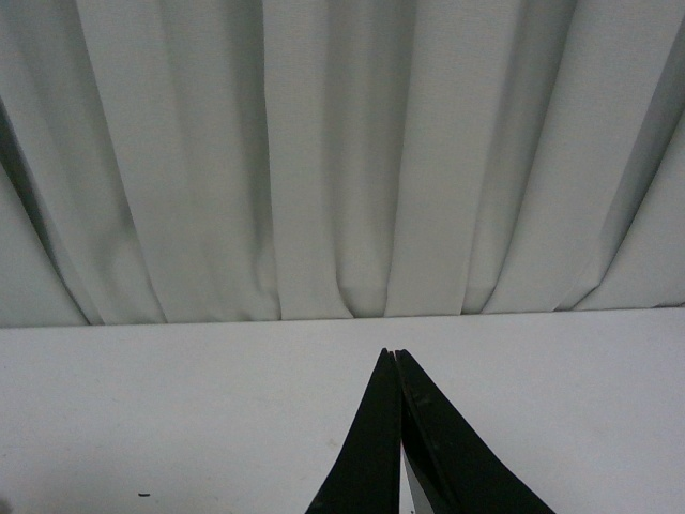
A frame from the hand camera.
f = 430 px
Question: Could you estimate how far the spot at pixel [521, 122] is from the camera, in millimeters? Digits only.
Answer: 394

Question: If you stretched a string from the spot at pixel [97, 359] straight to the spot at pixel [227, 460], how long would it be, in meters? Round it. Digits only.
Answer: 0.22

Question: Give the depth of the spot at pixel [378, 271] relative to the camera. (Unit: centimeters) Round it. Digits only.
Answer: 50

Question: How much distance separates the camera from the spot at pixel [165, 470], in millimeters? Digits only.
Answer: 370

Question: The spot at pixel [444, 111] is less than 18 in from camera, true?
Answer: Yep

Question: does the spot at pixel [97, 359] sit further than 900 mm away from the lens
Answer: Nope

